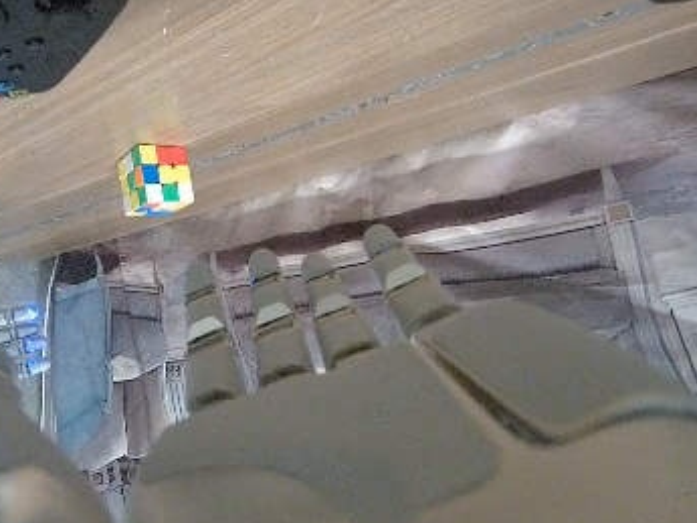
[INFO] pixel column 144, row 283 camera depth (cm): 88
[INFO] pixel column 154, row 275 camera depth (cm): 87
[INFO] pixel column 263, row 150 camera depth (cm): 53
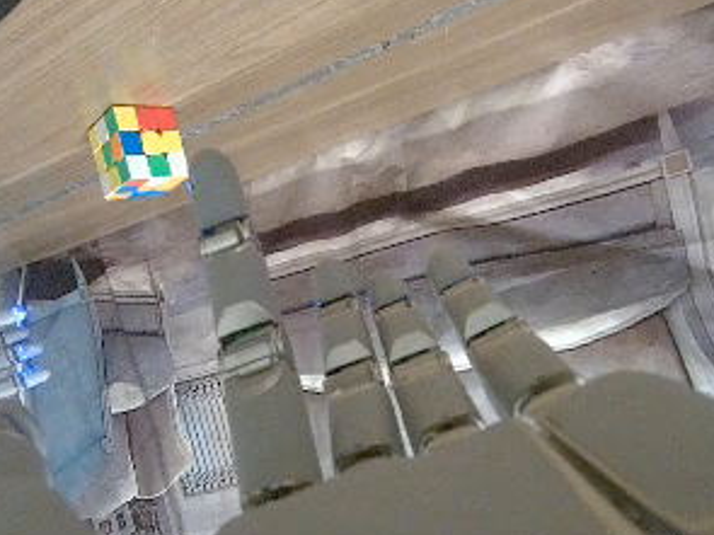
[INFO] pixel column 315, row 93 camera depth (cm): 55
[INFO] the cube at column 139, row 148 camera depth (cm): 44
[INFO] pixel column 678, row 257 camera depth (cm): 66
